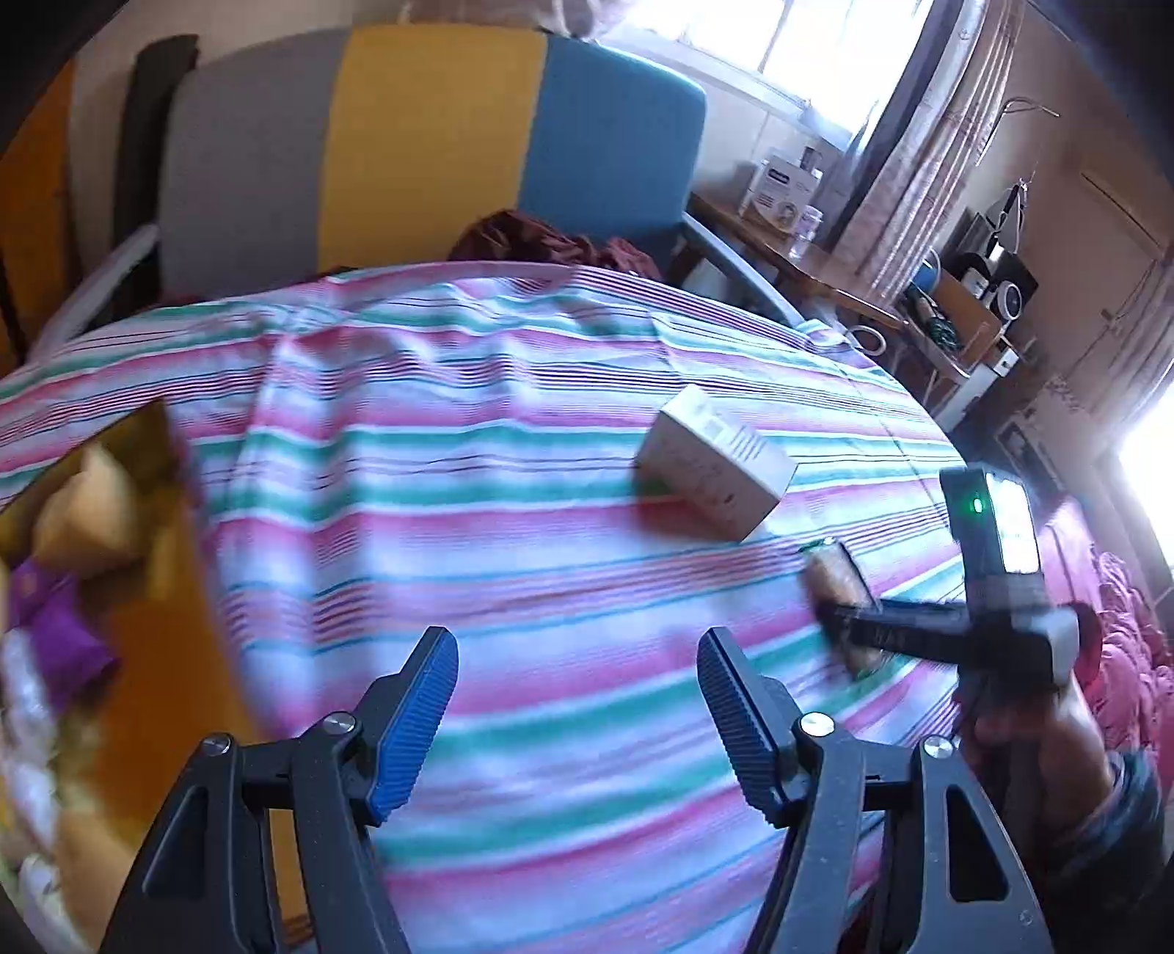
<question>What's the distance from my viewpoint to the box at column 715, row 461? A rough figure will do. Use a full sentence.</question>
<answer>Relative to the camera, the box at column 715, row 461 sits at a depth of 27 cm.</answer>
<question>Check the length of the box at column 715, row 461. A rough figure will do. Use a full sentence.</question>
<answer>The real-world length of the box at column 715, row 461 comes to approximately 9 cm.</answer>
